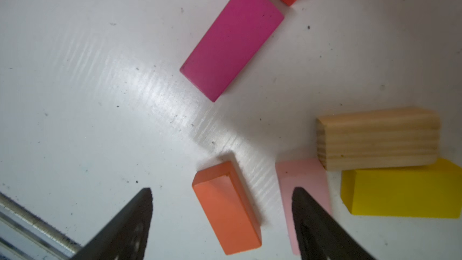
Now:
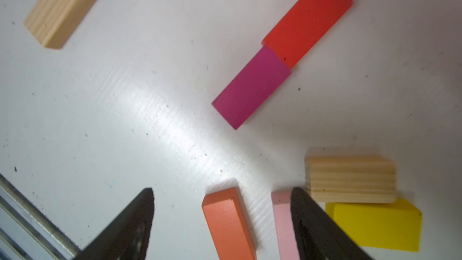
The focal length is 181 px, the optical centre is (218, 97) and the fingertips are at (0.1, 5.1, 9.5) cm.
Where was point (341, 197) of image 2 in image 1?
[365, 163]
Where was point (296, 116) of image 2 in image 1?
[305, 66]
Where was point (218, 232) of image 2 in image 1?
[214, 212]
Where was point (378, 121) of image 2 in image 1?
[414, 62]
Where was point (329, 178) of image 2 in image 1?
[349, 141]
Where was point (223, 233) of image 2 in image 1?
[220, 213]
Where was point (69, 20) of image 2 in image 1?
out of view
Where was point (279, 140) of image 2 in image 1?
[283, 99]
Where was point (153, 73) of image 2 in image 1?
[112, 25]
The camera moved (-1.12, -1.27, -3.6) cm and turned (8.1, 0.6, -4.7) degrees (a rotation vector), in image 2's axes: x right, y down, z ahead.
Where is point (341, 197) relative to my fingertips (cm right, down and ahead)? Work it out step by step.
Match in image 1: (365, 163)
Lens distortion: small
Corrected for the turn = (365, 163) rotated by (-8.1, -0.6, 4.7) degrees = (365, 206)
Disparity in x = 365 - 341 = 24 px
Pixels from centre = 365 - 218 = 147 px
Depth = (focal length * move right - pixels from centre * move ahead) / disparity = (181 * (-1.12) - 147 * (-3.6)) / 24 = (-202.72 - (-529.2)) / 24 = 326.48 / 24 = 13.6 cm
Right of the camera ~ 9.3 cm
Down from the camera ~ 7.0 cm
From the fingertips = (right, down, depth) - fingertips = (9.3, 7.0, 13.6) - (0.1, 5.1, 9.5) = (9.2, 1.9, 4.1) cm
Between the fingers? no
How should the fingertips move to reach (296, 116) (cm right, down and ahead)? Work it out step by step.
Match in image 1: (305, 66)
Lens distortion: small, but non-square pixels can throw off triangulation
Depth ~ 15.3 cm
Right of the camera = (x - centre x) * depth / focal length = (296 - 218) * 15.3 / 181 = 6.6 cm
Down from the camera = (y - centre y) * depth / focal length = (116 - 97) * 15.3 / 181 = 1.6 cm
From the fingertips = (right, down, depth) - fingertips = (6.6, 1.6, 15.3) - (0.1, 5.1, 9.5) = (6.5, -3.5, 5.8) cm
Between the fingers? no
